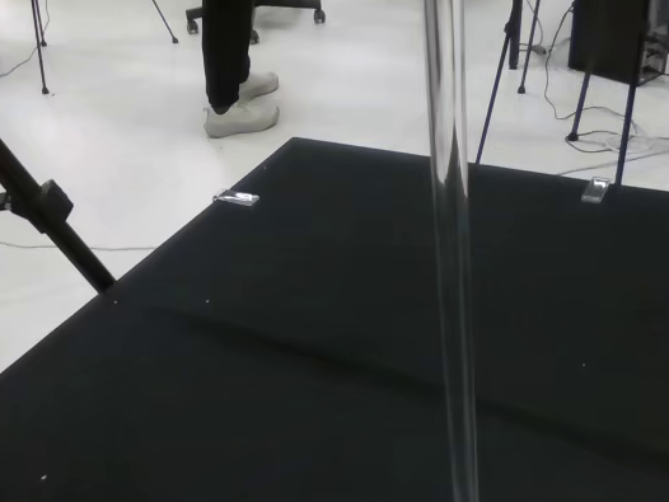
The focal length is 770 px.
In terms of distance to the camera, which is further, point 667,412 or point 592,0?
point 592,0

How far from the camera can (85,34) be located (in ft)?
12.10

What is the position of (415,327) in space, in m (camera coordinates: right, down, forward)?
(0.063, 0.060, 0.605)

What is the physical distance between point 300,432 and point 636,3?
2.39 metres

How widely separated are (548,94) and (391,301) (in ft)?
7.46

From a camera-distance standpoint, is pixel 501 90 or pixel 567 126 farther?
pixel 501 90

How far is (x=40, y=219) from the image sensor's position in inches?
25.53

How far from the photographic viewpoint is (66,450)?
52.0 centimetres

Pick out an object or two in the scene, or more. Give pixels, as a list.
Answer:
- rod (449, 242)

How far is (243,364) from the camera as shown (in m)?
0.58

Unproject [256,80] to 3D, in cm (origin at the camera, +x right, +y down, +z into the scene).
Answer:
(-27.9, -60.9, 277.1)

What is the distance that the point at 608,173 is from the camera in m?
2.25

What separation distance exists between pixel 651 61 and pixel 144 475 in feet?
8.72

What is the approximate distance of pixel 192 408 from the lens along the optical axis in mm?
546

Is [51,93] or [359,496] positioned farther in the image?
[51,93]

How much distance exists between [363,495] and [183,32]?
134.08 inches

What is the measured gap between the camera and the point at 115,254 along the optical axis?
82.89 inches

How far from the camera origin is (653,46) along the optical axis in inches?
105.95
